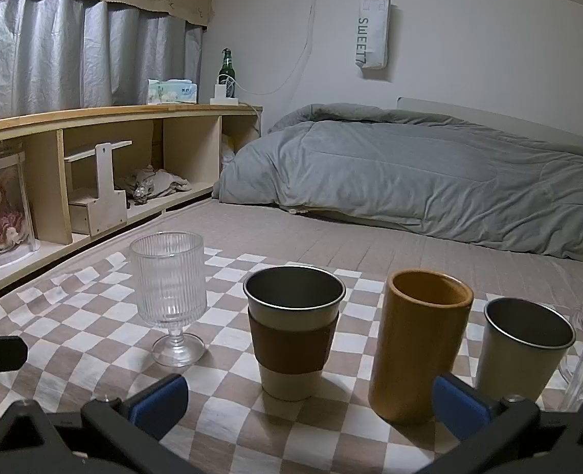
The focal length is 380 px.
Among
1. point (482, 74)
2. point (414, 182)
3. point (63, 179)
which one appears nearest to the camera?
point (63, 179)

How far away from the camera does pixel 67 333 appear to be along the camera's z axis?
0.40 meters

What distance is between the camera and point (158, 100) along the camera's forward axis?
46.09 inches

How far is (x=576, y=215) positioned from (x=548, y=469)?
4.136ft

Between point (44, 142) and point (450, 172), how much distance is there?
1.10 m

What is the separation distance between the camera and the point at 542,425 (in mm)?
70

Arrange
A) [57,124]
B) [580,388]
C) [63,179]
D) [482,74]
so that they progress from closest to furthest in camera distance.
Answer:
[580,388] → [57,124] → [63,179] → [482,74]

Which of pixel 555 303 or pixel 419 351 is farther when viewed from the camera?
pixel 555 303

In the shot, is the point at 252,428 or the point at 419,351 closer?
the point at 419,351

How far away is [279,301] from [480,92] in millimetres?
1364

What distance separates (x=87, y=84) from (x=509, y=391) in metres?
1.31

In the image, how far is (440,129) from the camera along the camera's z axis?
50.16 inches

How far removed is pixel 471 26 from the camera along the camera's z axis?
1.22 meters

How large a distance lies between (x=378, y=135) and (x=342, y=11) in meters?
0.61

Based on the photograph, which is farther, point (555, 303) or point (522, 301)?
point (555, 303)

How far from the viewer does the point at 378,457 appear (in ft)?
0.85

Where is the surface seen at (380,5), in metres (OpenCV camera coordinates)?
(0.320, -0.893, 1.236)

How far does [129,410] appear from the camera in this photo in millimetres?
94

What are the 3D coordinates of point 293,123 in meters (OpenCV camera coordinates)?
(0.005, -0.436, 1.421)

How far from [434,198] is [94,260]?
924 millimetres

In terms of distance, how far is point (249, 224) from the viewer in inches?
41.18

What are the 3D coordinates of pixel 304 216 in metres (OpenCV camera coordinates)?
(0.038, -0.063, 1.180)

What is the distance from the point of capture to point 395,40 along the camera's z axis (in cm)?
134.2
